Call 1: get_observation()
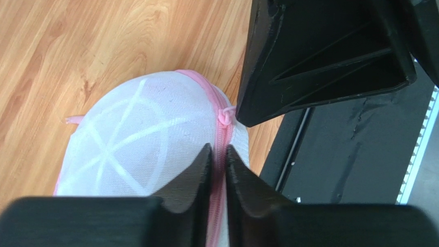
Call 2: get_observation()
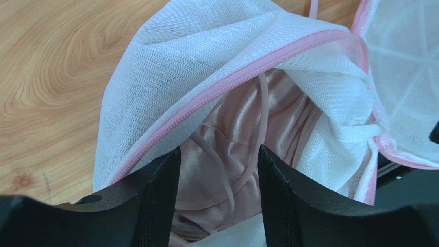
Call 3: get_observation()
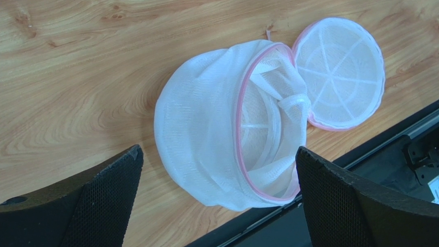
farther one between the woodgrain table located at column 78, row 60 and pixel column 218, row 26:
Pixel column 218, row 26
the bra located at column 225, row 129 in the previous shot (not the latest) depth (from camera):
174 mm
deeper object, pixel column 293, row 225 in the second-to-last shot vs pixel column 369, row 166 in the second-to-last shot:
Pixel column 369, row 166 in the second-to-last shot
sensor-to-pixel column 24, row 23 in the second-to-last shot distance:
180 mm
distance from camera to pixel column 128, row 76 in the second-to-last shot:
120 mm
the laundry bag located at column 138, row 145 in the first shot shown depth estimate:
164 mm
